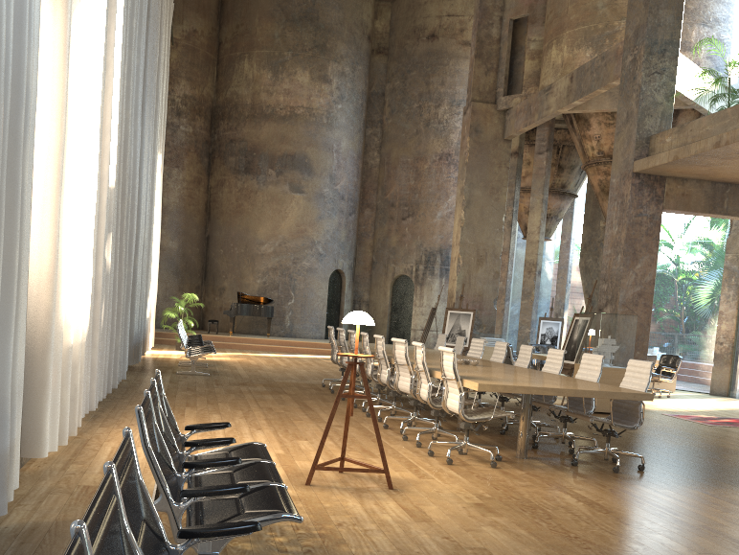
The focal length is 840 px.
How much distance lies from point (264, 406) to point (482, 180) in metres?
11.8

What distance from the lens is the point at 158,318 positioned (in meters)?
25.7

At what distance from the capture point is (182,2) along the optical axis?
1035 inches

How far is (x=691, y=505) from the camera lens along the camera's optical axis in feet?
20.8

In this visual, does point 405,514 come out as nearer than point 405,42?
Yes

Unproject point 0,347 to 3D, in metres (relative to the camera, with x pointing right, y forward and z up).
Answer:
(-1.88, 4.22, -0.35)

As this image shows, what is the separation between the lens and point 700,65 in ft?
57.0

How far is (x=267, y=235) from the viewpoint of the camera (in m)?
26.3

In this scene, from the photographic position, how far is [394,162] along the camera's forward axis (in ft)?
93.0

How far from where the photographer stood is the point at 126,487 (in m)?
2.31

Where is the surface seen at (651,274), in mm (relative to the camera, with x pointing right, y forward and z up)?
(4629, 14104, 26)

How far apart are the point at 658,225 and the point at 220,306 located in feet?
51.9

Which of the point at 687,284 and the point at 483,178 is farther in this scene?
the point at 687,284

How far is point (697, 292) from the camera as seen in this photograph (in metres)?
39.4

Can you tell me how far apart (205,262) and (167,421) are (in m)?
23.2

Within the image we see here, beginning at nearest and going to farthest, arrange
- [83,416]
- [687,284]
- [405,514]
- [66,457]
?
[405,514] < [66,457] < [83,416] < [687,284]

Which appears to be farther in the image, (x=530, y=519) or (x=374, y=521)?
(x=530, y=519)

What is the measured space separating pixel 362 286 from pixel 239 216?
4930 mm

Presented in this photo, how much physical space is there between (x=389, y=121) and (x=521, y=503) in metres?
23.8

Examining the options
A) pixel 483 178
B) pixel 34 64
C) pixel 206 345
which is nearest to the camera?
pixel 34 64

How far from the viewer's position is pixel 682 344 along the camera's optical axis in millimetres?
38173

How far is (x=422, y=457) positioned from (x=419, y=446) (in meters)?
0.57

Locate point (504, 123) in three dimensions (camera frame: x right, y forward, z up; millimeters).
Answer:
(3251, 21015, 3662)
